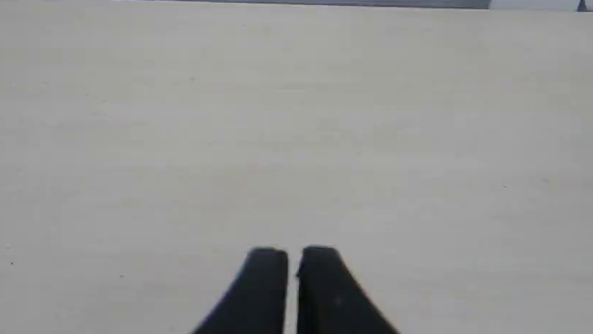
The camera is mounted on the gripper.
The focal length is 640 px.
the spot at pixel <32, 17> depth: 0.617m
the spot at pixel <537, 262> to the spot at pixel <32, 17> dist: 0.501m
the spot at pixel <49, 2>-the spot at pixel <537, 262> closer to camera: the spot at pixel <537, 262>
estimated depth of the spot at pixel <299, 112>: 0.507m
